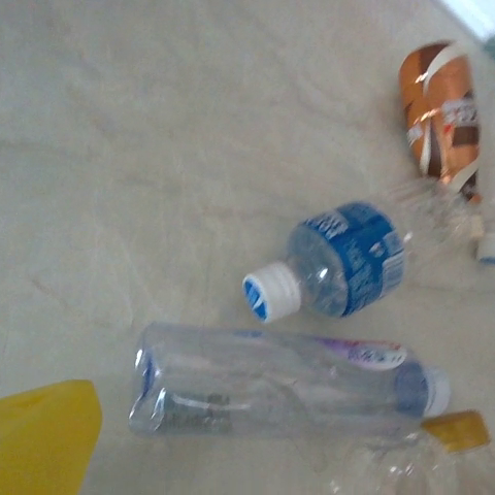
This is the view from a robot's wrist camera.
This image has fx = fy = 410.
Tell me the distance from the camera to the blue label at pixel column 362, row 236. Use centimeters.
Answer: 22.9
Still short of the blue-labelled bottle at pixel column 351, row 253 after the jaws advance 6 cm straight ahead? Answer yes or no.
Answer: Yes
left or right of the jaws: the blue label at pixel column 362, row 236
Answer: right
